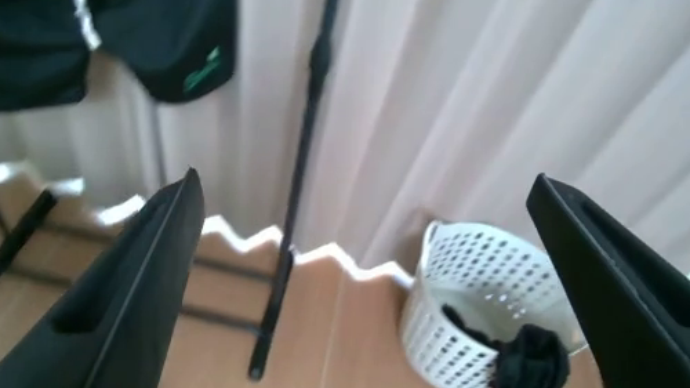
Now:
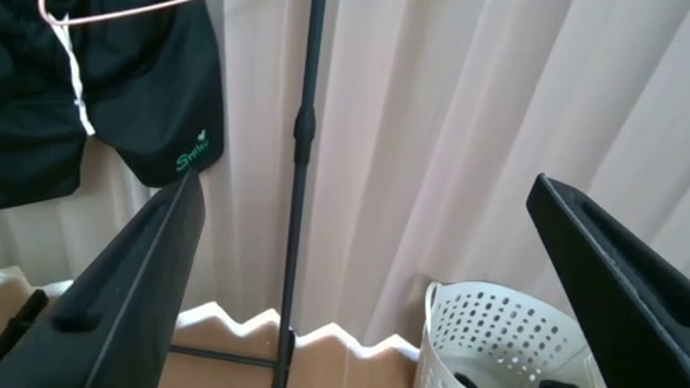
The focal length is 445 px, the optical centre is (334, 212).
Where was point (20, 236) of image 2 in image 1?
[28, 133]
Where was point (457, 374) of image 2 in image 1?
[445, 307]
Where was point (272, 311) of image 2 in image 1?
[274, 229]
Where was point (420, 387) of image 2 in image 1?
[408, 316]
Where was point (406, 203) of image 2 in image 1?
[417, 141]
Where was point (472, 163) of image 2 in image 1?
[491, 107]
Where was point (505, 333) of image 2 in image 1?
[497, 273]
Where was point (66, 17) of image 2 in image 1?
out of view
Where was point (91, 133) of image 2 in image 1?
[96, 44]
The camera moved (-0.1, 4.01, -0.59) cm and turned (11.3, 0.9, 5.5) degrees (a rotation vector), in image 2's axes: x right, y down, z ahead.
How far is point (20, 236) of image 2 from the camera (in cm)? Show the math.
Same point in image 1: (28, 133)
Lens distortion: small
Corrected for the turn = (28, 133) rotated by (-11.3, -0.9, -5.5) degrees = (18, 251)
Disparity in y = 251 - 236 = 15 px
Pixels from centre = 251 - 212 = 39 px
Depth = (focal length × move down - pixels from centre × move ahead) / disparity = (445 × 4.01 - 39 × (-0.59)) / 15 = (1784.45 - (-23.01)) / 15 = 1807.46 / 15 = 120.5 cm
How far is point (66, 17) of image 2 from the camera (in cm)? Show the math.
Same point in image 1: out of view, so can't triangulate
Depth by eye ≈ 57.5 cm
